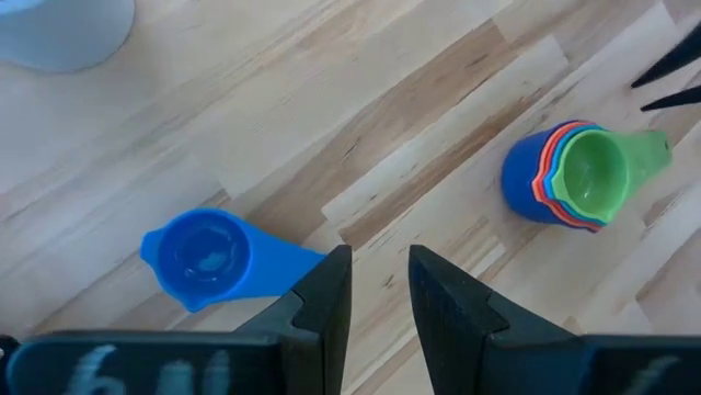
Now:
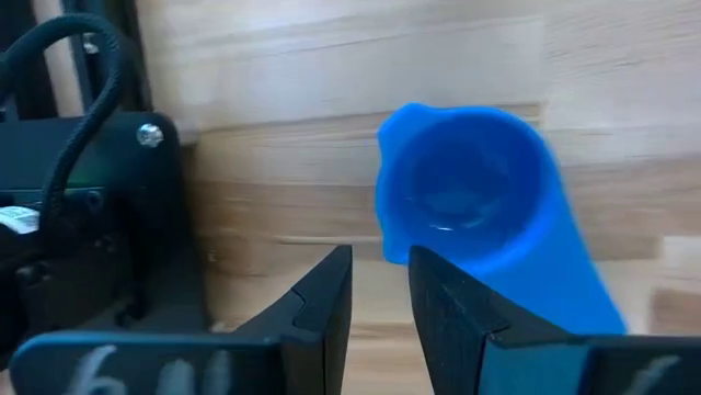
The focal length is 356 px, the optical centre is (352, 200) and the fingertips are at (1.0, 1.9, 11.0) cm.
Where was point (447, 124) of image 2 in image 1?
[173, 231]
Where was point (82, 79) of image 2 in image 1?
out of view
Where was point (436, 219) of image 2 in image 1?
[208, 277]
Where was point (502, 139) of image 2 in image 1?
[205, 221]
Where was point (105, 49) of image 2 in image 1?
out of view
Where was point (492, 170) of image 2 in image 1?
[218, 236]
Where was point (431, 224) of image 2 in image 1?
[206, 281]
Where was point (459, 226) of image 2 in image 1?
[220, 274]
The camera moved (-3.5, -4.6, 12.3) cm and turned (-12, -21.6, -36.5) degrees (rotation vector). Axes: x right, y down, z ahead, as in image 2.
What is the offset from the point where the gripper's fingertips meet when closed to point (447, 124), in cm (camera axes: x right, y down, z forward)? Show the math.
Match in image 1: (173, 231)
Lens distortion: small
Corrected for the turn = (173, 231) rotated by (12, 21.6, 36.5) degrees = (347, 96)
Parallax in x = 347 - 447 = -100 px
Pixels from centre = 347 - 352 = -5 px
Depth = (focal length * move right - pixels from centre * move ahead) / parallax = (356 * (-3.5) - (-5) * 12.3) / (-100) = (-1246 - (-61.5)) / (-100) = -1184.5 / (-100) = 11.8 cm
Right of the camera = (x - centre x) * depth / focal length = (447 - 352) * 11.8 / 356 = 3.1 cm
Down from the camera = (y - centre y) * depth / focal length = (124 - 200) * 11.8 / 356 = -2.5 cm
Offset = (right, down, depth) - fingertips = (3.1, -2.5, 11.8) - (1.0, 1.9, 11.0) = (2.1, -4.4, 0.8) cm
Would closing now pinch that exact spot? no
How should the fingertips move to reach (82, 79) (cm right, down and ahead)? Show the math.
Match in image 1: out of view, so can't triangulate
Estimated depth ~ 15.4 cm
Right of the camera ~ -11.9 cm
Down from the camera ~ -5.3 cm
Offset = (right, down, depth) - fingertips = (-11.9, -5.3, 15.4) - (1.0, 1.9, 11.0) = (-12.9, -7.2, 4.4) cm
Would closing now pinch that exact spot? no
